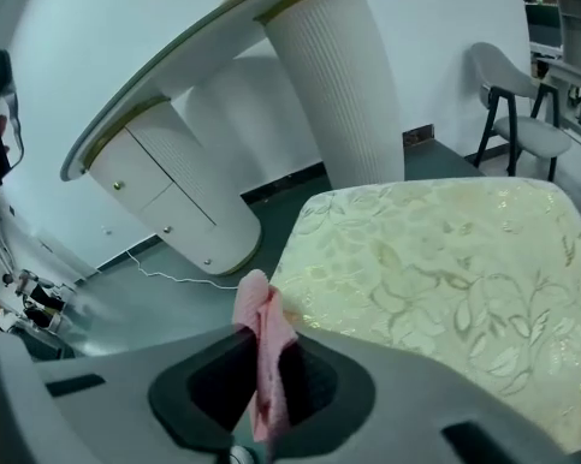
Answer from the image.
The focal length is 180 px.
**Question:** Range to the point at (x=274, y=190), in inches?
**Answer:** 43.2 inches

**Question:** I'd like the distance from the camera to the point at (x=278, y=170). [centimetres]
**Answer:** 100.7 centimetres

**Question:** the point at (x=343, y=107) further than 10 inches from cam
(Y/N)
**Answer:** Y

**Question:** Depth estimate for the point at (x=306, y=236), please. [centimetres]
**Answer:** 20.2 centimetres

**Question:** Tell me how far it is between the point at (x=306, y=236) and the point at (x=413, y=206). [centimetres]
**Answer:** 11.4 centimetres

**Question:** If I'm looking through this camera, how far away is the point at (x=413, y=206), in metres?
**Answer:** 0.164 metres

